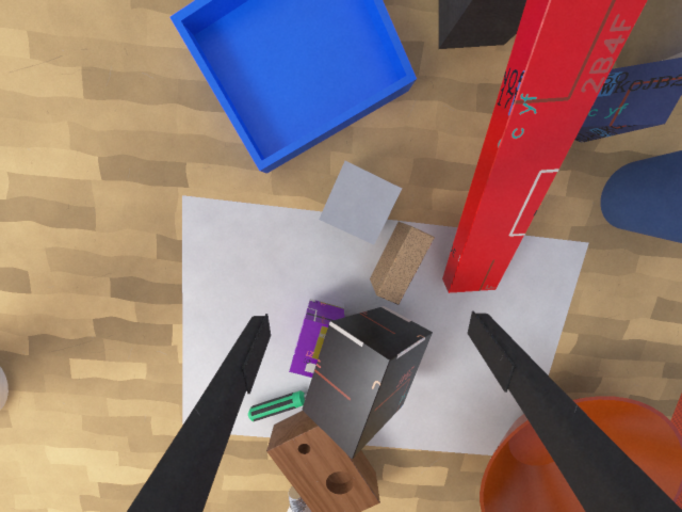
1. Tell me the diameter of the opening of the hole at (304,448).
Approximately 1.1 centimeters
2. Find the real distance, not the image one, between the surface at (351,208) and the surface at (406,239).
Approximately 4.4 centimeters
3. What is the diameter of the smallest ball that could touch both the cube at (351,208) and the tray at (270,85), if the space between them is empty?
Approximately 2.6 centimeters
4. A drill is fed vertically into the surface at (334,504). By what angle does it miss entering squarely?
Approximately 0 deg
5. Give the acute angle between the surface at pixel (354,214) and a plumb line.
Approximately 90 deg
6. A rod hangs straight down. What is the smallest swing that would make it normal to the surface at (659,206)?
Approximately 83 deg
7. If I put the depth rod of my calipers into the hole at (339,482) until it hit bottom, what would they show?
Approximately 0.9 centimeters
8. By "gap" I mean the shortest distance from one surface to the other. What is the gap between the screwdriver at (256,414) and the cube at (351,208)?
Approximately 13.5 centimeters
